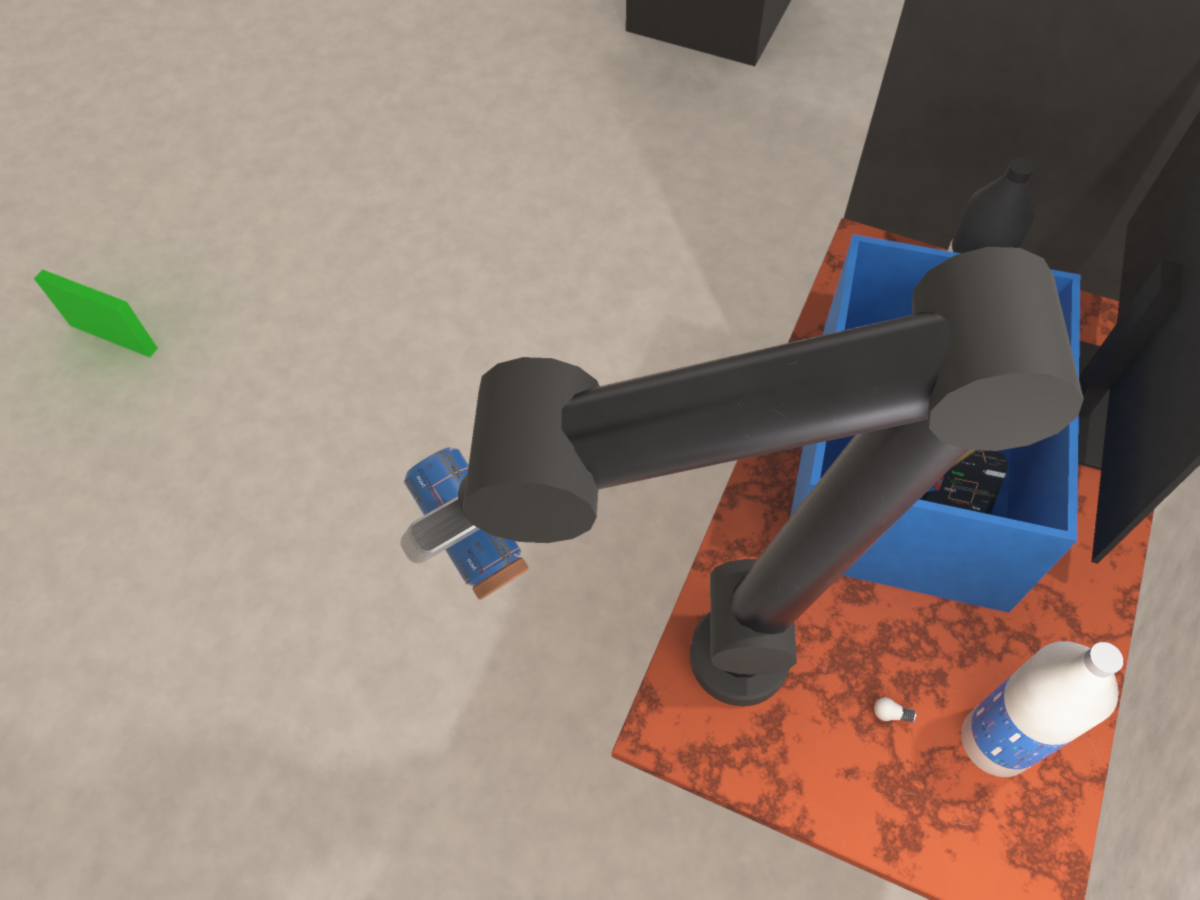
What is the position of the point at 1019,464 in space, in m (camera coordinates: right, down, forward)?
(0.578, 0.020, 1.354)

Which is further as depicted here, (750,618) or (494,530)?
(750,618)

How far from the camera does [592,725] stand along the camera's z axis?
213.5 cm

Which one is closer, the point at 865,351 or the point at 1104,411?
the point at 865,351

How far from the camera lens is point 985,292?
655 mm

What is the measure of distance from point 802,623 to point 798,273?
5.522ft

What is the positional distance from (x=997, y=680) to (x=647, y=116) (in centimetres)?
233.1

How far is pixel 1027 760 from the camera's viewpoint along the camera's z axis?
1.11 m

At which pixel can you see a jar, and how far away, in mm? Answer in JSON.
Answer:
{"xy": [478, 548], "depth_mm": 929}

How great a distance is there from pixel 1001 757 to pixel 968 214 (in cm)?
71.1

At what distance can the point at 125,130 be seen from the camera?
311.1cm

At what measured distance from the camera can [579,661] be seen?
2.21 metres

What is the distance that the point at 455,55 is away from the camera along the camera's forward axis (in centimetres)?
327.6

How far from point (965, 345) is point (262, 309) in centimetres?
242.3

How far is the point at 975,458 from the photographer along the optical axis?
130.5cm

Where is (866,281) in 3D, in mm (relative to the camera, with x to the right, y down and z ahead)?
(379, -239, 1395)

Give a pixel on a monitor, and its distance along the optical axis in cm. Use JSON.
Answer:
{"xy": [1148, 358], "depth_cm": 125.6}

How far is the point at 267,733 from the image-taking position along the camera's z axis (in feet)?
7.01
